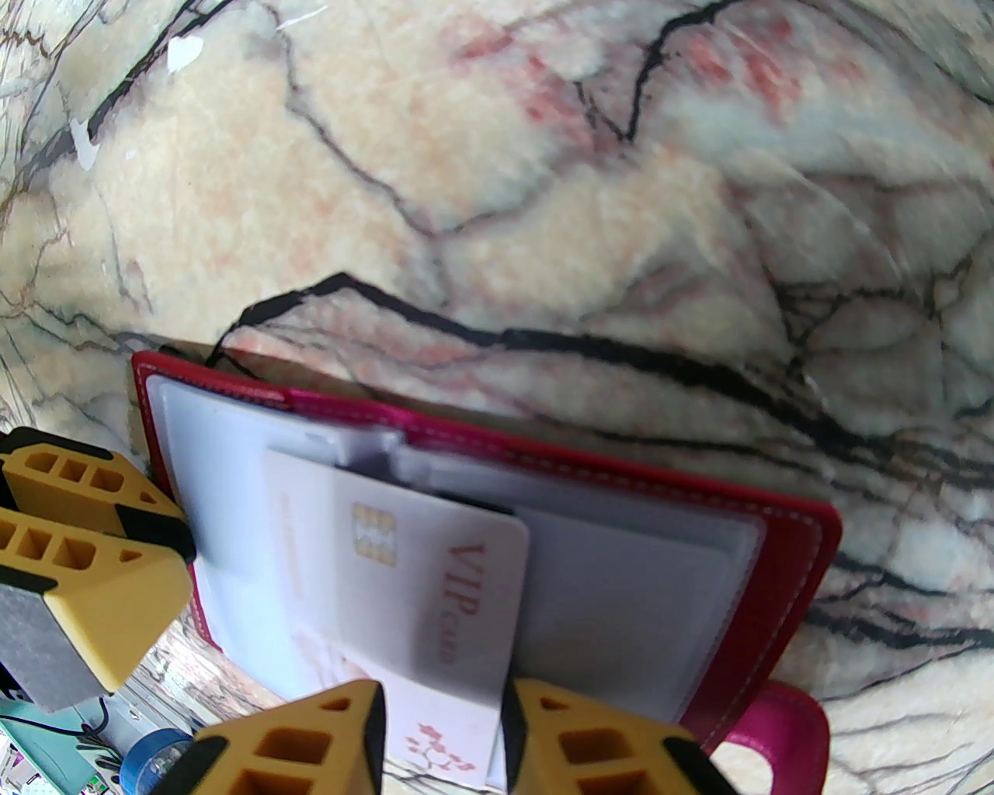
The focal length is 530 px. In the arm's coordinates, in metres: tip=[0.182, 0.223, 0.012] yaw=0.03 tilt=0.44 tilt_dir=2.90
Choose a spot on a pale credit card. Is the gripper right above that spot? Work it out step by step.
Pale credit card: pixel (401, 584)
Where the gripper would land: (468, 647)
Gap right in the picture ≈ -0.014 m
Gap up in the picture ≈ 0.012 m
Picture right, in the arm's axes = (cos(yaw), sin(yaw)) = (cos(0.03), sin(0.03)) = (1.000, 0.030)
Picture up, in the arm's axes = (-sin(yaw), cos(yaw)) = (-0.030, 1.000)
Move = gap right × picture right + gap up × picture up = -0.014 × (1.000, 0.030) + 0.012 × (-0.030, 1.000) = (-0.014, 0.012) m
New position = tip + move = (0.182, 0.223) + (-0.014, 0.012) = (0.168, 0.235) m
Length of the move = √((-0.014)² + 0.012²) = 0.018 m
Lined up (within 0.02 m)? 0.018 < 0.02, so yes
